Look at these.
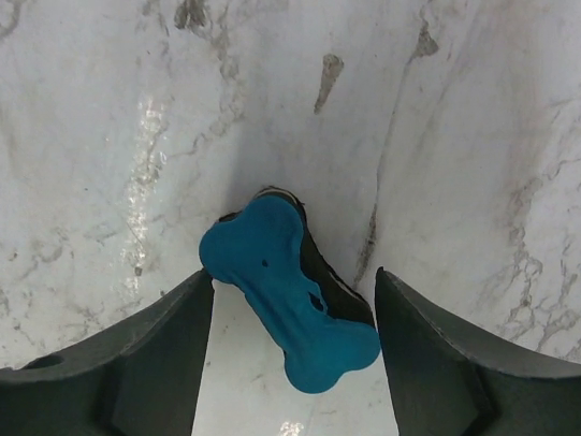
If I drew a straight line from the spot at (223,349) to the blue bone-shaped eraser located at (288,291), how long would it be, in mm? About 55 millimetres
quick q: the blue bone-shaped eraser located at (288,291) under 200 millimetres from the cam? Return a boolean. True
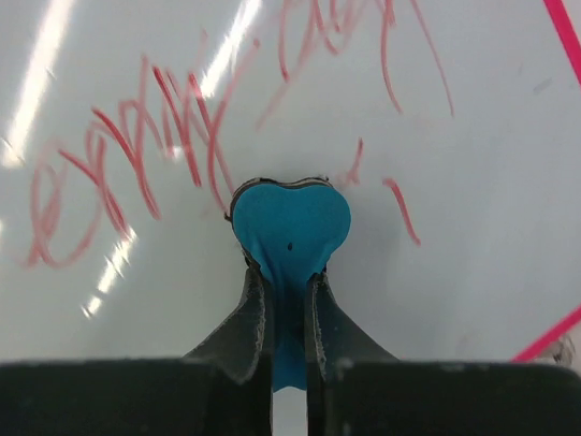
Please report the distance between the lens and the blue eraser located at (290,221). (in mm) About 124 millimetres
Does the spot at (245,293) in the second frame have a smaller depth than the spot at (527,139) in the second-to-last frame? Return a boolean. True
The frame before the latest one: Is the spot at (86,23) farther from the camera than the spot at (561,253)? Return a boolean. False
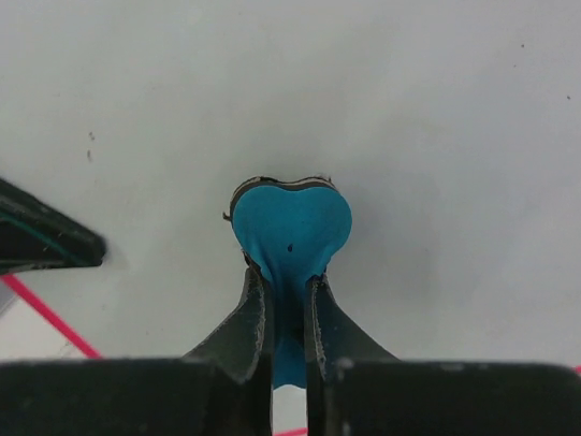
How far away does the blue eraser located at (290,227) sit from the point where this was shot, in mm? About 125 millimetres
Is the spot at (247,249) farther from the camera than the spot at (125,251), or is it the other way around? The spot at (125,251)
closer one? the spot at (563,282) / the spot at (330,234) The spot at (330,234)
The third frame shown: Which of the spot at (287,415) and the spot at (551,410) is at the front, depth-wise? The spot at (551,410)
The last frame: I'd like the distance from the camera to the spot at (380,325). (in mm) About 220 millimetres
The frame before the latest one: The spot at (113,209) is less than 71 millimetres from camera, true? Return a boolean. False
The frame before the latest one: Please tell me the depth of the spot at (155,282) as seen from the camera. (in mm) About 160 millimetres
